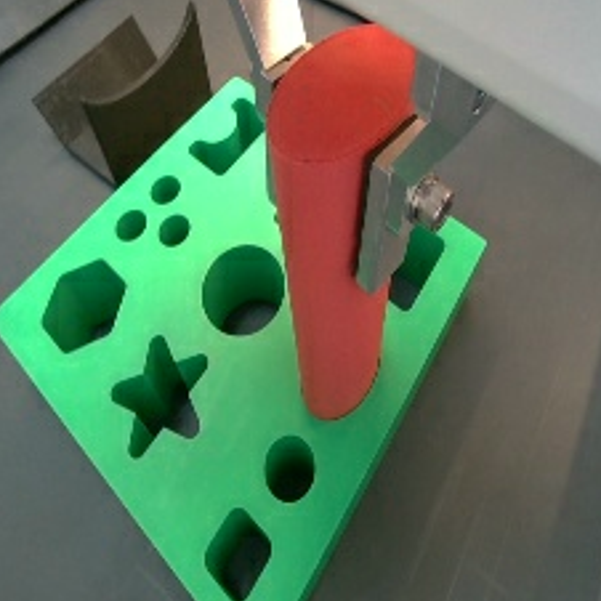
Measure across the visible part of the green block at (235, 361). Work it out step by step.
Real size ≈ 23.0 cm
Opposite edges: (62, 247), (380, 456)
Size in pixels = √((380 − 62)² + (456 − 247)²) = 381 px
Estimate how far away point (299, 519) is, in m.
0.204
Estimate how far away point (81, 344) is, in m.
0.293
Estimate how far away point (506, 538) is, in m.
0.242
